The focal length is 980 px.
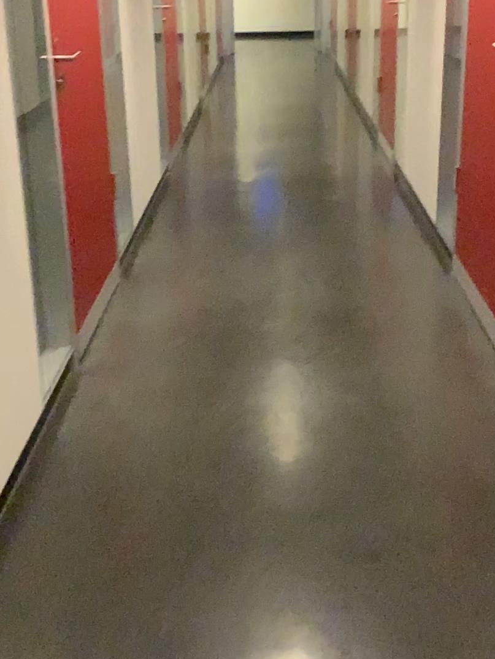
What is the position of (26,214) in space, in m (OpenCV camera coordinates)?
(-0.65, -0.34, 2.86)

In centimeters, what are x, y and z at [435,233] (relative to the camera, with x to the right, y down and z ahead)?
(87, -45, 451)

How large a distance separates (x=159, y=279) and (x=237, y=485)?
180cm

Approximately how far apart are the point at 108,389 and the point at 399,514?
1.16 m

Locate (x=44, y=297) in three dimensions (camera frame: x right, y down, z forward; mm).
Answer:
(-641, -102, 3102)

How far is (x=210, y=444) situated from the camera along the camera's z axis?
2.90 meters

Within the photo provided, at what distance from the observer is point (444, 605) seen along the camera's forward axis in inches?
85.8

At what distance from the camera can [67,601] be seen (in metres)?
2.23

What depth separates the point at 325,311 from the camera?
3.91 meters

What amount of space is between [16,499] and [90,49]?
5.88 ft

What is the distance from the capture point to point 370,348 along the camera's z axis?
354 centimetres

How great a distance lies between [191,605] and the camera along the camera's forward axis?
220 centimetres

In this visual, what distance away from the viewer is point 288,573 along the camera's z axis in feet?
7.57

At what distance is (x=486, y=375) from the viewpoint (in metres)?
3.28

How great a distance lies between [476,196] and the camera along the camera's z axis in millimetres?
3689
